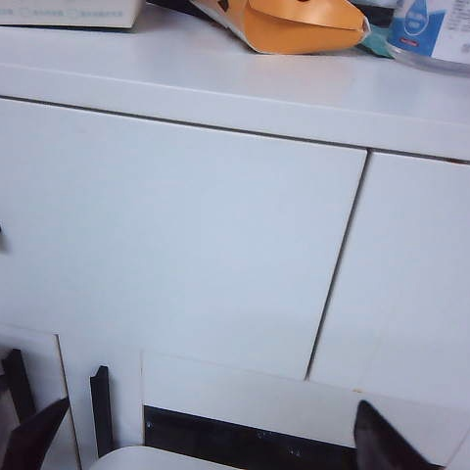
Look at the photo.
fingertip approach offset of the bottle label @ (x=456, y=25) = 24.1 centimeters
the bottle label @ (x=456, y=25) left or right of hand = Right
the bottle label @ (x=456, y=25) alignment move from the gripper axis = Right 14.8 centimeters / up 4.7 centimeters
